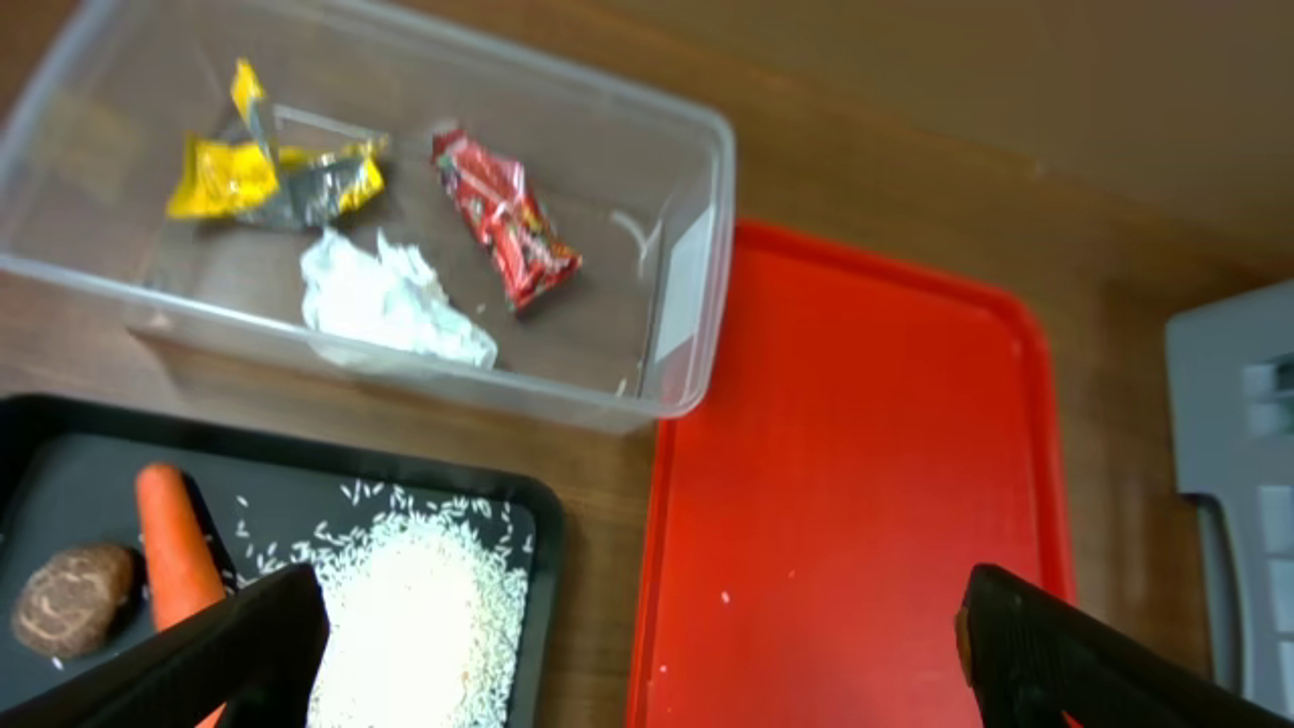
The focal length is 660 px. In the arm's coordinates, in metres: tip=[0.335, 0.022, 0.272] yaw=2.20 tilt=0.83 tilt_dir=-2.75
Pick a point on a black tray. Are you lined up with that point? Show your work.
Black tray: at (77, 445)
Where the gripper would land, going straight down: (511, 599)
Error right in the image ≈ -0.218 m
Error up in the image ≈ 0.068 m
Image right, in the arm's axes = (cos(yaw), sin(yaw)) = (cos(2.20), sin(2.20)) = (-0.589, 0.808)
Image up, in the arm's axes = (-sin(yaw), cos(yaw)) = (-0.808, -0.589)
Move = error right × image right + error up × image up = -0.218 × (-0.589, 0.808) + 0.068 × (-0.808, -0.589) = (0.073, -0.216) m
Target = tip + move = (0.335, 0.022) + (0.073, -0.216) = (0.408, -0.194) m
Distance to move = √(0.073² + (-0.216)²) = 0.228 m
Lined up (within 0.02 m)? 0.228 ≥ 0.02, so no
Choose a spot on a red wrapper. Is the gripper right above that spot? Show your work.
Red wrapper: at (482, 178)
Where the gripper would land, going straight down: (511, 599)
Error right in the image ≈ -0.038 m
Error up in the image ≈ 0.237 m
Image right, in the arm's axes = (cos(yaw), sin(yaw)) = (cos(2.20), sin(2.20)) = (-0.589, 0.808)
Image up, in the arm's axes = (-sin(yaw), cos(yaw)) = (-0.808, -0.589)
Move = error right × image right + error up × image up = -0.038 × (-0.589, 0.808) + 0.237 × (-0.808, -0.589) = (-0.169, -0.170) m
Target = tip + move = (0.335, 0.022) + (-0.169, -0.170) = (0.166, -0.148) m
Distance to move = √((-0.169)² + (-0.170)²) = 0.240 m
Lined up (within 0.02 m)? 0.240 ≥ 0.02, so no
